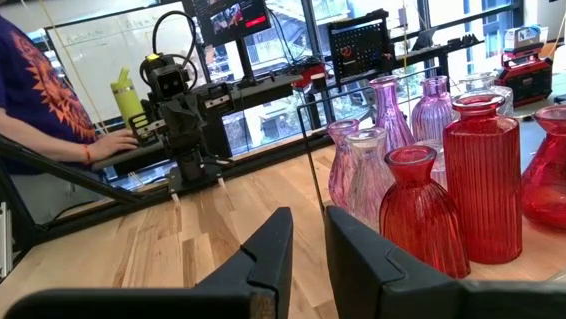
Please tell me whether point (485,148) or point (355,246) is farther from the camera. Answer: Point (485,148)
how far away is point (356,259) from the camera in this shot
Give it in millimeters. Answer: 70 millimeters
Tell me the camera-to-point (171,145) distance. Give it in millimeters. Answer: 692 millimeters
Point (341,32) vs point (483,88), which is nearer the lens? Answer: Point (483,88)
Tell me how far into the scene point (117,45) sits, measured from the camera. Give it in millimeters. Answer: 3017 millimeters
